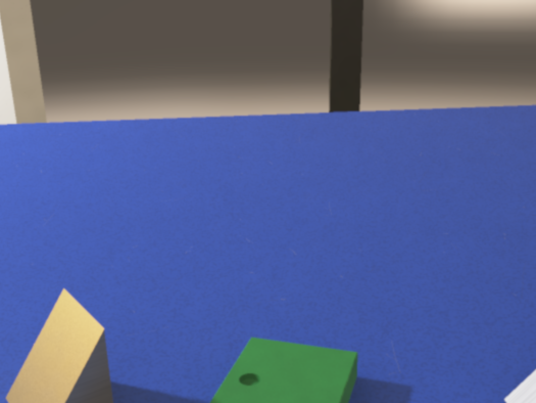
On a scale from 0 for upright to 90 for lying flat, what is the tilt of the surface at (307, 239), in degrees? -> Approximately 90 deg.
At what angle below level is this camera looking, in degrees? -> Approximately 19 deg.
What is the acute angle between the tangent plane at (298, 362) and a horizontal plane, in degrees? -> Approximately 0 deg.
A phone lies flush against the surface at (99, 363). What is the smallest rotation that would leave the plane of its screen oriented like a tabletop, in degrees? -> Approximately 90 deg.
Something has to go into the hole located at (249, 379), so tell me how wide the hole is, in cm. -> Approximately 1.0 centimeters.
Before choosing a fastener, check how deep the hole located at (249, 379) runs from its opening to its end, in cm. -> Approximately 0.3 centimeters.
